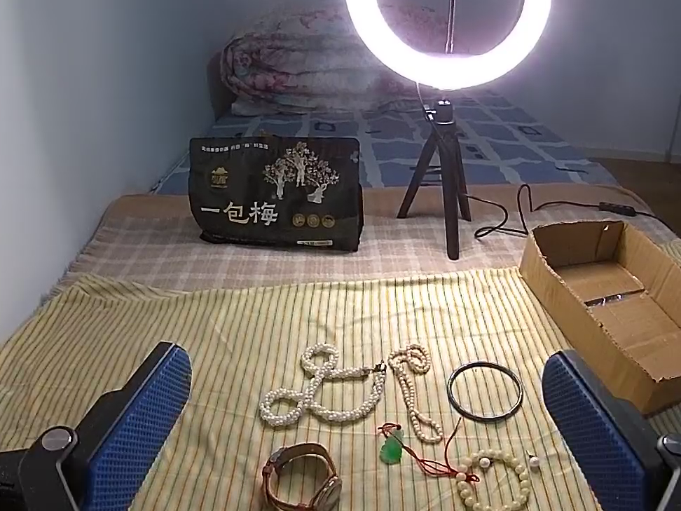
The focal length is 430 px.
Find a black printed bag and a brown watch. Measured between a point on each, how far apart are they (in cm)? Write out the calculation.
Black printed bag: at (268, 191), depth ≈ 55.7 cm
Brown watch: at (326, 495), depth ≈ 26.2 cm
Offset in the image plane ≈ 25.4 cm
Depth offset = 55.7 − 26.2 = 29.5 cm
Total distance = √(offset in the image plane² + depth offset²) = √(25.4² + 29.5²) = 38.9 cm
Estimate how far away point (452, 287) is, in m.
0.50
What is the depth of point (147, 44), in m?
0.77
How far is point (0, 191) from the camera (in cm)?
36.9
